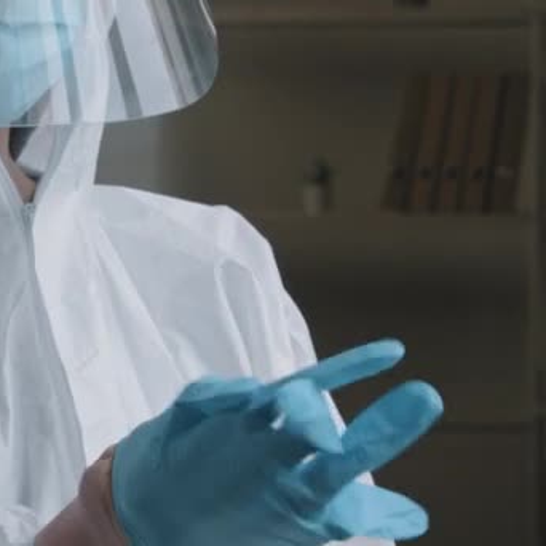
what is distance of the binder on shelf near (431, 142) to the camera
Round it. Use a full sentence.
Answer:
Looking through the camera, the binder on shelf near (431, 142) is about 196 in away.
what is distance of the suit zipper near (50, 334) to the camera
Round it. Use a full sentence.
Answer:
Looking through the camera, the suit zipper near (50, 334) is about 110 in away.
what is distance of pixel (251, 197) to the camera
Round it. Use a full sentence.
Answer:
Looking through the camera, pixel (251, 197) is about 210 in away.
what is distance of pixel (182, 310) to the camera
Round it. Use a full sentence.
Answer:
Looking through the camera, pixel (182, 310) is about 115 in away.
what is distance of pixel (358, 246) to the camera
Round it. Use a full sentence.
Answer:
Looking through the camera, pixel (358, 246) is about 200 in away.
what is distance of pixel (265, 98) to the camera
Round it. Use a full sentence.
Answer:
Looking through the camera, pixel (265, 98) is about 209 in away.
